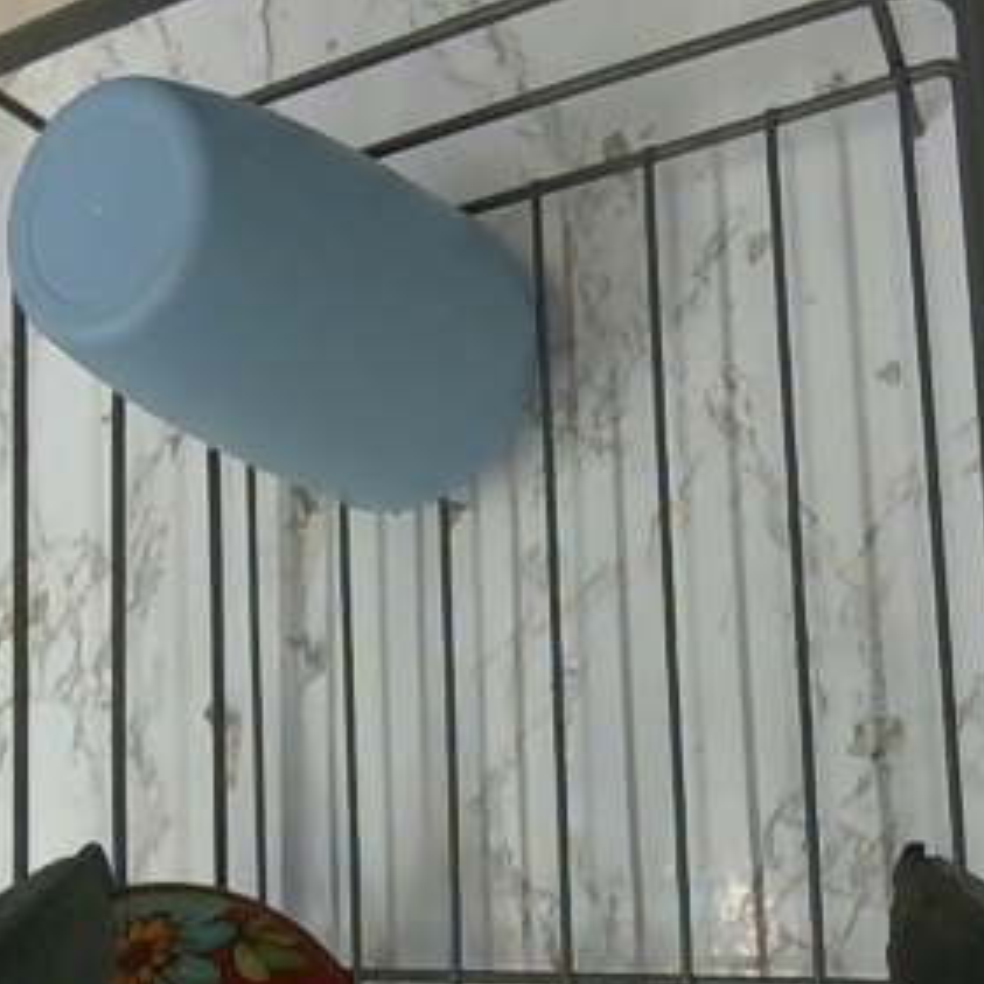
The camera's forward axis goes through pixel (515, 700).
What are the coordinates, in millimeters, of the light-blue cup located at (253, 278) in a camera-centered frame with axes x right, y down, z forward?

(-49, -79, 255)

